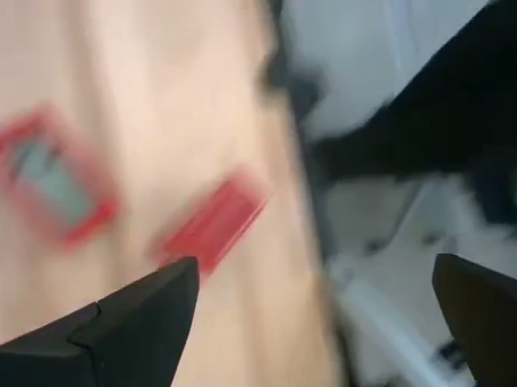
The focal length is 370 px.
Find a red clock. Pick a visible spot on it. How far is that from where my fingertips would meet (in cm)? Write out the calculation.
Where the fingertips would meet: at (322, 271), depth ≈ 11.0 cm
Red clock: at (50, 174), depth ≈ 18.0 cm
Ahead = object depth − fingertip depth = 18.0 − 11.0 = 7.0 cm
Right of the fingertips ≈ -12.7 cm
Down from the fingertips ≈ -3.5 cm
Distance = √(ahead² + right² + down²) = √(7.0² + (-12.7)² + (-3.5)²) = 14.9 cm
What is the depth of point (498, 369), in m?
0.080
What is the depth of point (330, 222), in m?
0.293
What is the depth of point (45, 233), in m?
0.186
